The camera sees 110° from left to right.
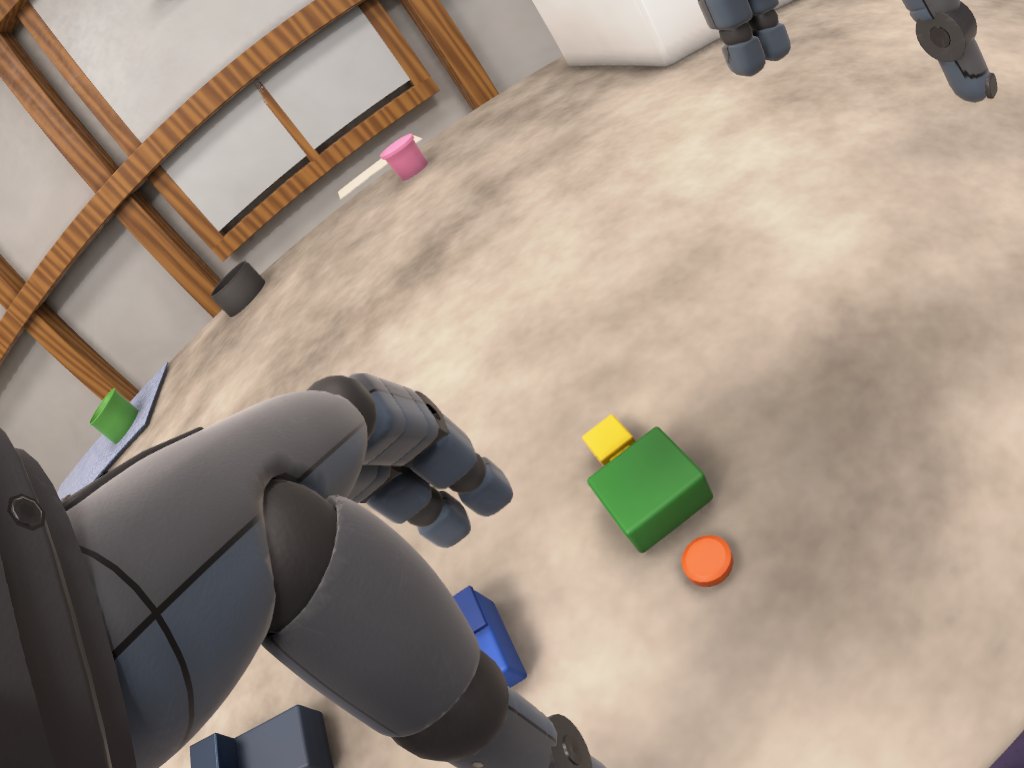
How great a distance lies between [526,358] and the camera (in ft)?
1.53

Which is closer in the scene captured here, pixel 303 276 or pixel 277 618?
pixel 277 618

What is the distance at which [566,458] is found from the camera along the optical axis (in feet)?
1.22

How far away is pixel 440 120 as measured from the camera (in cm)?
189.6

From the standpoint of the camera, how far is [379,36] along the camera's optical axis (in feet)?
5.17

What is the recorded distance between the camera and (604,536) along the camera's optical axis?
31.4cm

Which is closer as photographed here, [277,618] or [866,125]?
[277,618]

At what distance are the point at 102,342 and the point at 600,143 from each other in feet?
7.04

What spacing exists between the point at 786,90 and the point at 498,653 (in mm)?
707

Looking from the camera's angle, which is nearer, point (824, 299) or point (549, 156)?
point (824, 299)

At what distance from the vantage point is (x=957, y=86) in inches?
4.17

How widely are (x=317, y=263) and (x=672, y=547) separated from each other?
939 millimetres

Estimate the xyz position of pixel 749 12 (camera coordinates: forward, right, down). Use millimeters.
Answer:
(167, 98, -153)

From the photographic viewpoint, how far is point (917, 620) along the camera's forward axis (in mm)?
185

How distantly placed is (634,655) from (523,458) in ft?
0.57

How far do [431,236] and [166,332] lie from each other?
171.9 centimetres

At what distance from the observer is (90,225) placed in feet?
4.71

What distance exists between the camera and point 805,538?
0.808 feet

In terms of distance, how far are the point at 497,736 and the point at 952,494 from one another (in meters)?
0.27

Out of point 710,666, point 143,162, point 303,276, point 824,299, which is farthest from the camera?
point 143,162

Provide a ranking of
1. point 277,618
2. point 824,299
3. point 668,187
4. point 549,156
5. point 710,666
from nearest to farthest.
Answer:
point 277,618
point 710,666
point 824,299
point 668,187
point 549,156

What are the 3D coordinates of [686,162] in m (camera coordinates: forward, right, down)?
(0.553, 0.200, -0.254)

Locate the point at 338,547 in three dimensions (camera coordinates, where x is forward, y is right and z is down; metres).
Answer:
(0.067, -0.023, 0.022)
